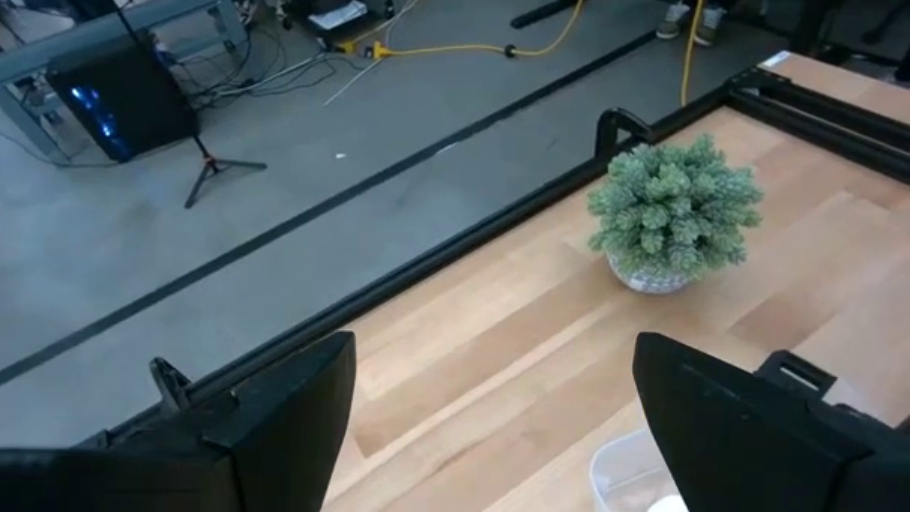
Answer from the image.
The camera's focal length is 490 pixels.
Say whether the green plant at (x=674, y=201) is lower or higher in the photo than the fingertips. Higher
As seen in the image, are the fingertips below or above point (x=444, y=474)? Above
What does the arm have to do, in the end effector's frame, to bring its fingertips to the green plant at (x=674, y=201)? 196 mm to the right, then 34 mm down, then 315 mm forward
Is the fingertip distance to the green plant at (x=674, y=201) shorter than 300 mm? No
